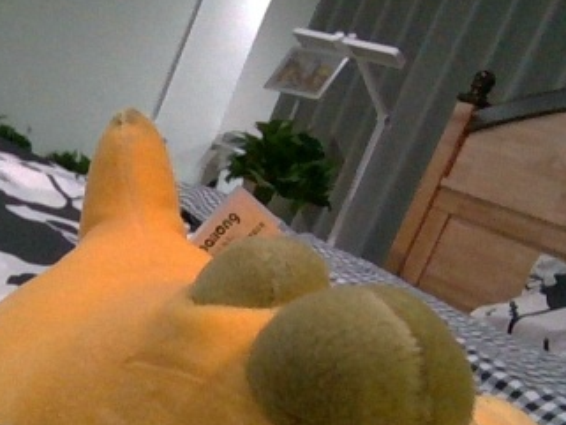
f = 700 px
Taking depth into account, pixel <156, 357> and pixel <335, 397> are 0.026 m apart.
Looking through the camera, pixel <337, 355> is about 0.069 m away.
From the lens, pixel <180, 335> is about 0.085 m away.
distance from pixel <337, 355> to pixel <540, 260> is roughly 1.870 m
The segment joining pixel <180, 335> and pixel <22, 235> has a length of 0.567 m.
